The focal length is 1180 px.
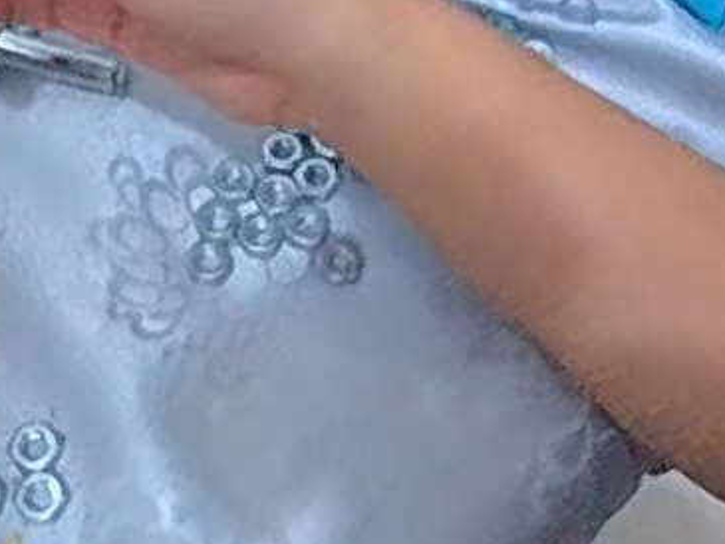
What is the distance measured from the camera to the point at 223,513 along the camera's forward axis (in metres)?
0.325

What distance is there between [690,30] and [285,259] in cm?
15.5

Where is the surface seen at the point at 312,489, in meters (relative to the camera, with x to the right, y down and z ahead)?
(-0.014, 0.060, 0.330)

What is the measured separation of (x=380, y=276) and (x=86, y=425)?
0.096m

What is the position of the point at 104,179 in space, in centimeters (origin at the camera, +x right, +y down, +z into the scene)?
(-8.0, -2.9, 36.4)

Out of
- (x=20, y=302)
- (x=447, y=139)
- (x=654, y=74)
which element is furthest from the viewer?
(x=654, y=74)

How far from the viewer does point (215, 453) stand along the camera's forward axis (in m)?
0.332

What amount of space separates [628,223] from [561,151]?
0.026 metres

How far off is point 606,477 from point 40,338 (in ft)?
0.549

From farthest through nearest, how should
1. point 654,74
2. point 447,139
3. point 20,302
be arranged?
point 654,74 → point 20,302 → point 447,139

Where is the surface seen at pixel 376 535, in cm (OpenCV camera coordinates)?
(0.4, 7.2, 32.9)

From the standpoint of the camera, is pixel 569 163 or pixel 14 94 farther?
pixel 14 94

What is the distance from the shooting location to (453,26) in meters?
0.291

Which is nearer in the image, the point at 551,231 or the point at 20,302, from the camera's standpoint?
the point at 551,231

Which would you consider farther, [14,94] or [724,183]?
[14,94]

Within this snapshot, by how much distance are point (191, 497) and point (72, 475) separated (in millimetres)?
33

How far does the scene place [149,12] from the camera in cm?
27.0

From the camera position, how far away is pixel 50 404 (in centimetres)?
33.2

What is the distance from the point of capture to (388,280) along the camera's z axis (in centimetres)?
35.6

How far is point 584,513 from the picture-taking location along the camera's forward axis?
0.341 metres

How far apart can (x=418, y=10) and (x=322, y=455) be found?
0.418 feet

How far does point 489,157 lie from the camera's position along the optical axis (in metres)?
0.301

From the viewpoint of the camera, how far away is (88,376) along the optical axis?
338 millimetres
